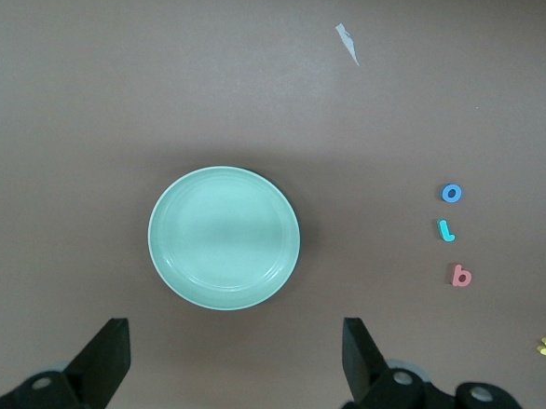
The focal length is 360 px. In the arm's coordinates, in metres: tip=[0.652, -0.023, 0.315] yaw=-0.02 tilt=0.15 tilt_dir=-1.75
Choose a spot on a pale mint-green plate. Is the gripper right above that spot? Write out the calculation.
Pale mint-green plate: pixel (225, 238)
Going straight down, the gripper lands at: (257, 180)
Error right in the picture ≈ -0.046 m
Error up in the picture ≈ -0.083 m
Picture right, in the arm's axes = (cos(yaw), sin(yaw)) = (cos(-0.02), sin(-0.02)) = (1.000, -0.020)
Picture up, in the arm's axes = (-sin(yaw), cos(yaw)) = (0.020, 1.000)
Move = error right * picture right + error up * picture up = -0.046 * (1.000, -0.020) + (-0.083) * (0.020, 1.000) = (-0.048, -0.082) m
Target = tip + move = (0.652, -0.023) + (-0.048, -0.082) = (0.604, -0.105) m
Length of the move = sqrt((-0.048)^2 + (-0.082)^2) = 0.095 m
Lined up (within 0.02 m)? 0.095 >= 0.02, so no
